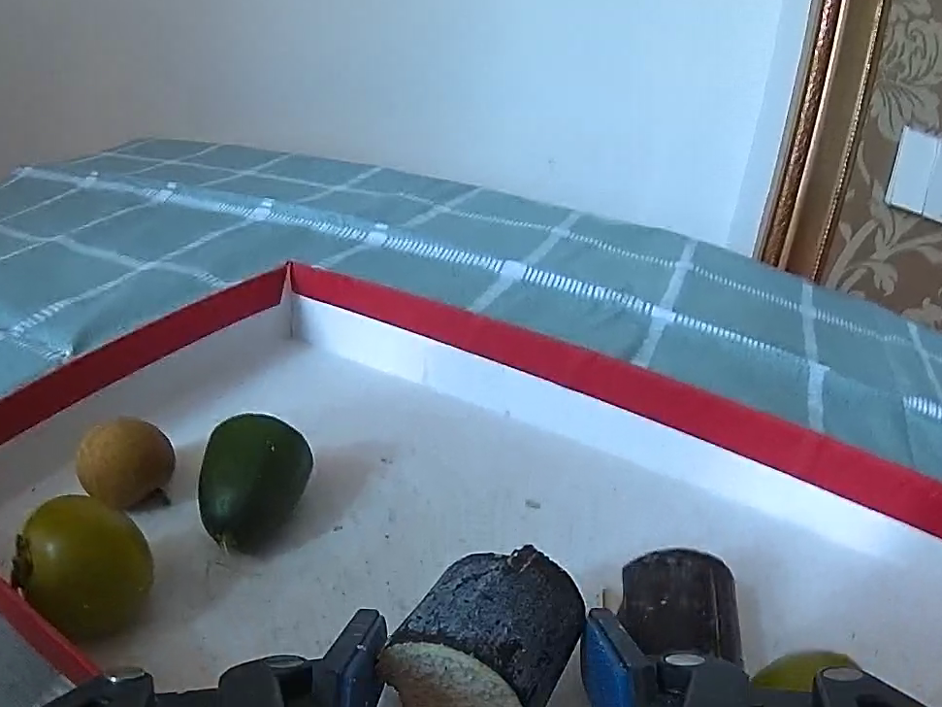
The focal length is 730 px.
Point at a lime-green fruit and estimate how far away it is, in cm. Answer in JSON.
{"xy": [792, 672], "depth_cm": 14.9}
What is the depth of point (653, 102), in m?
0.718
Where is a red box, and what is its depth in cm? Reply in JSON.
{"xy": [588, 366], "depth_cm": 25.9}
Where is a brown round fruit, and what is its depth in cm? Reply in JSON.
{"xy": [124, 463], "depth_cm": 19.3}
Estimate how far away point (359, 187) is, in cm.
53.2
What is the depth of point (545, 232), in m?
0.488
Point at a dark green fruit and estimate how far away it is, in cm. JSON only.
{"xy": [253, 480], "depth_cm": 19.0}
